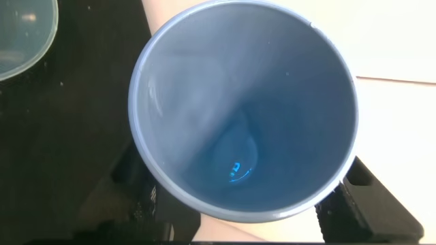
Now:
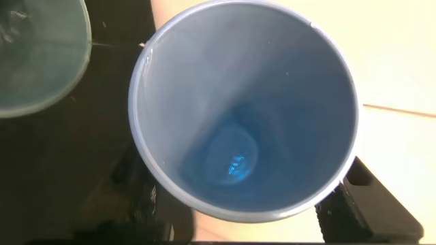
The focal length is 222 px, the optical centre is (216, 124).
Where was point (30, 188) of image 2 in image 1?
[24, 174]
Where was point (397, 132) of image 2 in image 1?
[398, 104]
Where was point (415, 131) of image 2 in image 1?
[418, 102]
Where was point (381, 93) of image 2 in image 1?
[380, 65]
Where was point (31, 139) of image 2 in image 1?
[21, 125]
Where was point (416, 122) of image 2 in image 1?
[418, 92]
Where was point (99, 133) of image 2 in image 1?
[91, 119]
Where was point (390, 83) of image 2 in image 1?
[389, 53]
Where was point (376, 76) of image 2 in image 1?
[374, 47]
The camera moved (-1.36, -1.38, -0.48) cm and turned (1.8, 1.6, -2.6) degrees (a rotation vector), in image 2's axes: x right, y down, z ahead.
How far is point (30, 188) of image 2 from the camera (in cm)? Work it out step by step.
Same point in image 1: (24, 174)
Lens distortion: small
Without the rotation = (24, 174) rotated by (-1.8, -1.6, 2.6) degrees = (9, 174)
Shift in x = 9 - 30 = -21 px
Pixels from centre = 9 - 216 = -207 px
Depth = (focal length * move right - pixels from centre * move ahead) / shift = (222 * (-1.36) - (-207) * (-0.48)) / (-21) = (-301.92 - 99.36) / (-21) = -401.28 / (-21) = 19.1 cm
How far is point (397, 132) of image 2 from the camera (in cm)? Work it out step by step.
Same point in image 1: (398, 104)
Lens distortion: small
Without the rotation = (398, 104) rotated by (-1.8, -1.6, 2.6) degrees = (388, 119)
Shift in y = 119 - 132 = -13 px
Pixels from centre = 119 - 124 = -5 px
Depth = (focal length * move down - pixels from centre * move ahead) / shift = (222 * (-1.38) - (-5) * (-0.48)) / (-13) = (-306.36 - 2.4) / (-13) = -308.76 / (-13) = 23.8 cm
